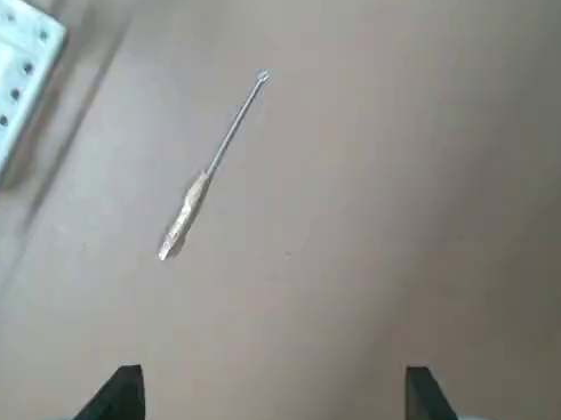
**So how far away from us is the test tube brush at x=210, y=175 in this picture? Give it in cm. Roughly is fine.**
Approx. 41 cm

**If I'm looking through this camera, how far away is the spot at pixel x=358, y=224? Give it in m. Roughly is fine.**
Approx. 0.40 m

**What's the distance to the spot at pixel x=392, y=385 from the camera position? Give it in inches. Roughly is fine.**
Approx. 16 in

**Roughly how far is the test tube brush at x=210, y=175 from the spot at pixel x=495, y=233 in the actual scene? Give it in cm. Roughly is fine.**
Approx. 26 cm

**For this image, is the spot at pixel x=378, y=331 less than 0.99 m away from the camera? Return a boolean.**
True

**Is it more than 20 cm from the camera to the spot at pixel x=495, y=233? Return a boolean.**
True

